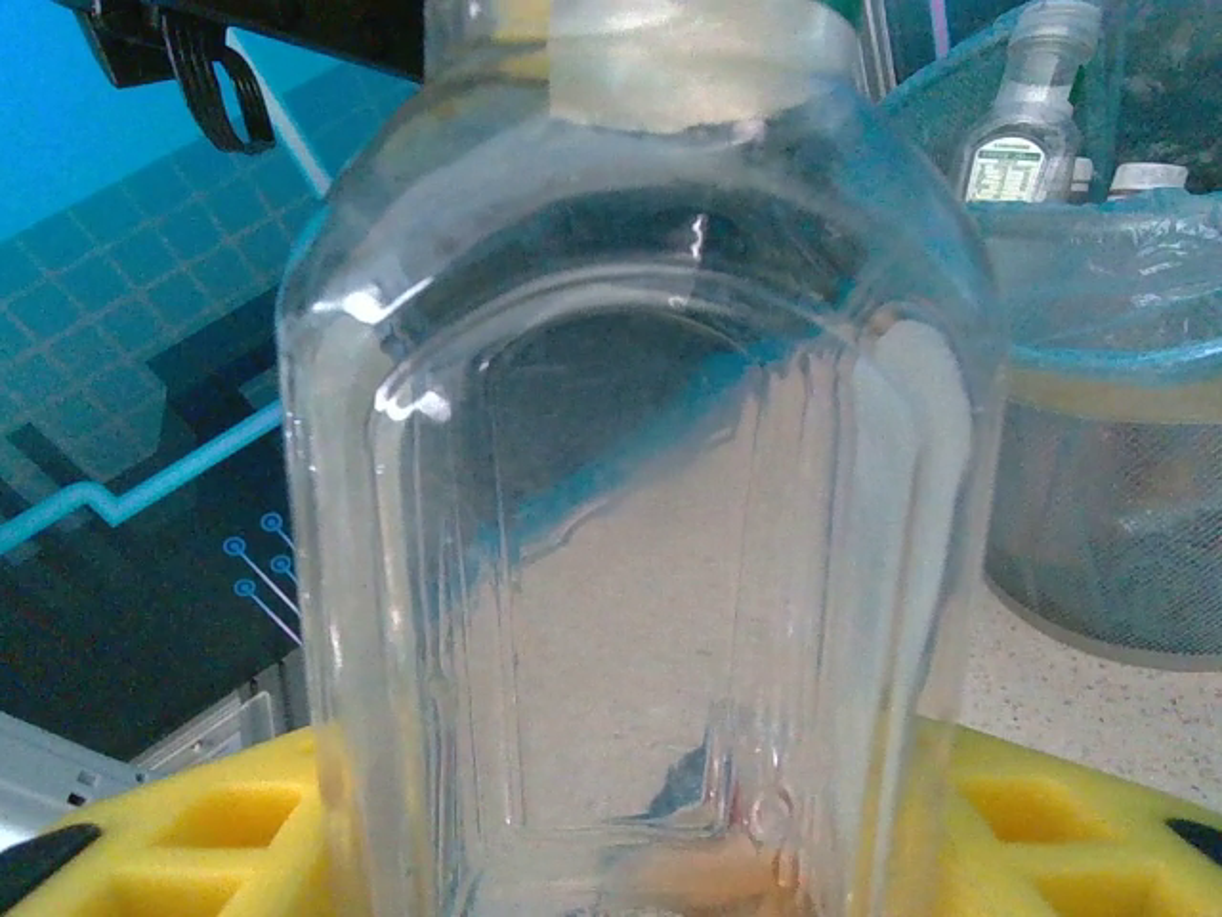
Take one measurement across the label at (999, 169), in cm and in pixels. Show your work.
Real span ≈ 3.4 cm
Edge pixels: (972, 167), (1039, 172)
Span in the image = √((1039 − 972)² + (172 − 167)²) = 67 px
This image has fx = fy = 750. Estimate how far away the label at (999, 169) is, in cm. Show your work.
Depth = focal length × real span ÷ span in the image = 750 × 3.4 ÷ 67 = 38.1 cm
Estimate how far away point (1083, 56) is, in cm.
38.0
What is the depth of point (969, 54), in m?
0.410
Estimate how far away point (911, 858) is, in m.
0.065
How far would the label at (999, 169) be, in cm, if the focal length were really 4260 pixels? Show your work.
Depth = focal length × real span ÷ span in the image = 4260 × 3.4 ÷ 67 = 216.2 cm
